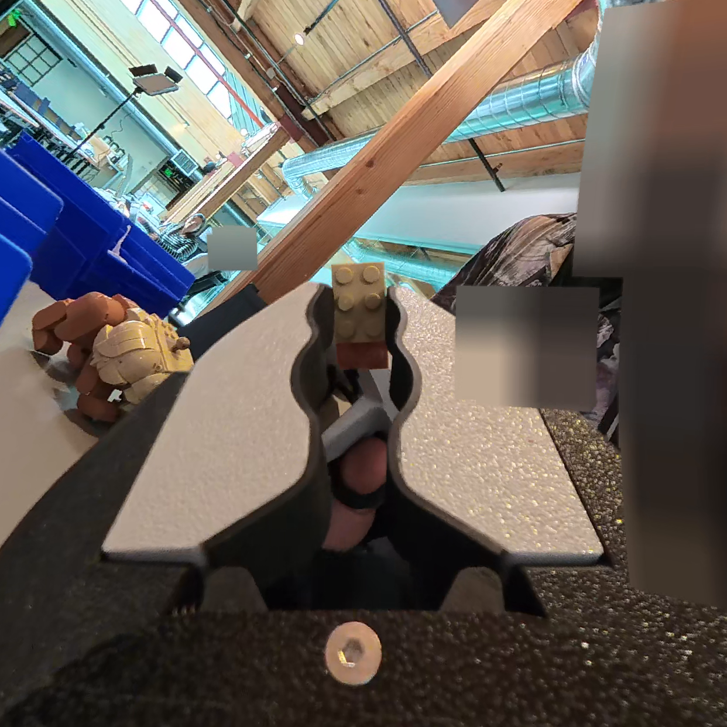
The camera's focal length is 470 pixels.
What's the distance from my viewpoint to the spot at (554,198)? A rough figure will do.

around 320 cm

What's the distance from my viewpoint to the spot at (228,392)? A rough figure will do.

around 9 cm

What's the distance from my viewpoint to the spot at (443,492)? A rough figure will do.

around 7 cm

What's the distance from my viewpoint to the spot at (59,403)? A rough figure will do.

around 33 cm

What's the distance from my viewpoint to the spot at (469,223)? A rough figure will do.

around 377 cm

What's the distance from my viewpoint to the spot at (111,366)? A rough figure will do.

around 33 cm

